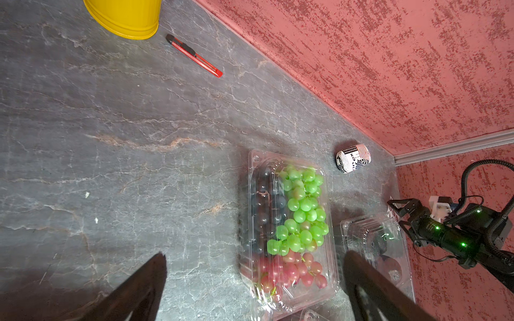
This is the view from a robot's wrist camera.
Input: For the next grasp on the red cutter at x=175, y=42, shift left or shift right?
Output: left
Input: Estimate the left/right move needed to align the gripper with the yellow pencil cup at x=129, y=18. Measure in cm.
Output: left by 16.9 cm
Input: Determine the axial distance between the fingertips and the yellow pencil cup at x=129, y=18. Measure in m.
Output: 0.234 m
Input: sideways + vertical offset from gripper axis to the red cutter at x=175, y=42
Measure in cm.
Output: left by 13.3 cm and up by 11.4 cm
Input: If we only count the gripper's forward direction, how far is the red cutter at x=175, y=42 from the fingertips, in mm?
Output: 290 mm
